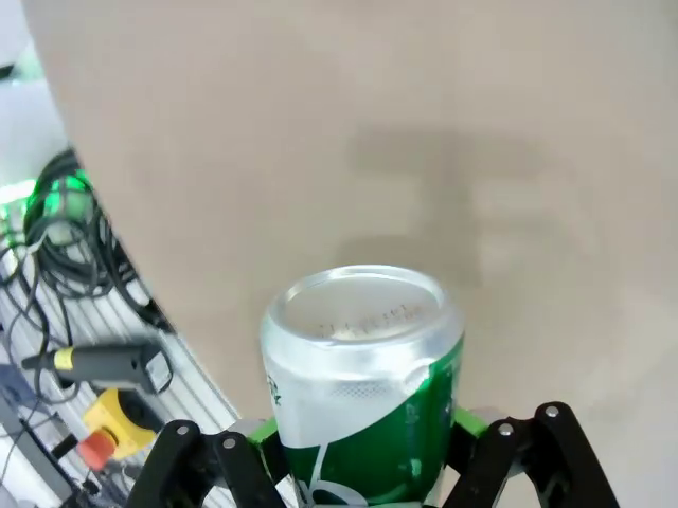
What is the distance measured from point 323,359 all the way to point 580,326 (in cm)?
12.3

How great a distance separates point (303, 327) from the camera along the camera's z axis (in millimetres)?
88

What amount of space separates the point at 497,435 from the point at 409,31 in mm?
142

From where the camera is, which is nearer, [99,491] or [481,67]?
[481,67]

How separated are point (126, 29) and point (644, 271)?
0.900 feet

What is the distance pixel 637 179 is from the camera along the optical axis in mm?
121

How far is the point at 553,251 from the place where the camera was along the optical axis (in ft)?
0.452

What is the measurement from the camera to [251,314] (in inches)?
6.99

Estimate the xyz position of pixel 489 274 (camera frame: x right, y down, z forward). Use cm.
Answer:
(5.9, 0.5, 14.7)

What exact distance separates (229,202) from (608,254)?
0.165m

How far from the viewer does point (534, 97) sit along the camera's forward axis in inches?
4.89

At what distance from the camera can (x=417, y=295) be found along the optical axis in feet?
0.311

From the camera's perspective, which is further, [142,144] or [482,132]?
[142,144]

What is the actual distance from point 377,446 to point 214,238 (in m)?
0.125

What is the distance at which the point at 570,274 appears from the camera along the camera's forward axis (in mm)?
138

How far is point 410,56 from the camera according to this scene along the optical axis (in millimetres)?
131

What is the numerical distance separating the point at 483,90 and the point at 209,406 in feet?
1.258

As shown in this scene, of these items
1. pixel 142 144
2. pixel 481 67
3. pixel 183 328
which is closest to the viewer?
pixel 481 67

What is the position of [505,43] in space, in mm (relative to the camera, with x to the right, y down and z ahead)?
(62, -84, 121)

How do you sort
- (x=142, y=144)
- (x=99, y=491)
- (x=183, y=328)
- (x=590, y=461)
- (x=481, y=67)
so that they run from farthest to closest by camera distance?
(x=99, y=491)
(x=183, y=328)
(x=142, y=144)
(x=481, y=67)
(x=590, y=461)

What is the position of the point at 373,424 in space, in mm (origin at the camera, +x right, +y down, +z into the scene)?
(7, 36, 80)

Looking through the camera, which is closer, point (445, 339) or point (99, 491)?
point (445, 339)

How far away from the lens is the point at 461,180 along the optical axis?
0.140m
